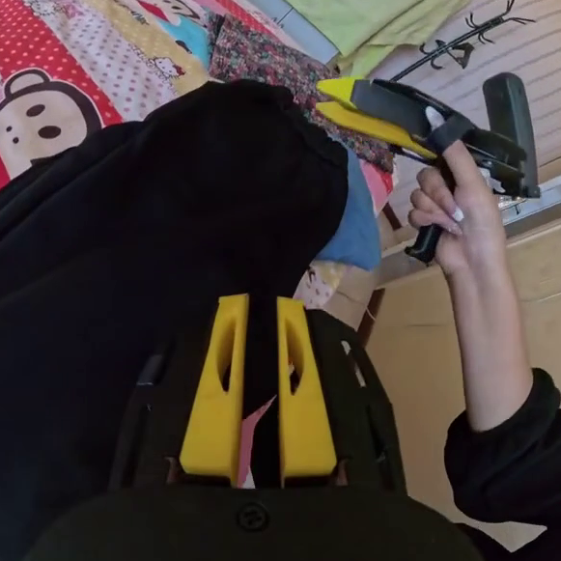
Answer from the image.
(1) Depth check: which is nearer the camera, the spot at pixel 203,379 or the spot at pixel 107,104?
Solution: spot at pixel 203,379
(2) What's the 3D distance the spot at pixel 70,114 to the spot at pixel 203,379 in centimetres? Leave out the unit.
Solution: 31.1
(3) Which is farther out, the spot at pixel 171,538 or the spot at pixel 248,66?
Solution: spot at pixel 248,66
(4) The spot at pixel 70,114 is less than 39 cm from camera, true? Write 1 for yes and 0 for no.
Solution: 1
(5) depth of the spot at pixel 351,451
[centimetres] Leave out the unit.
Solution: 6.2
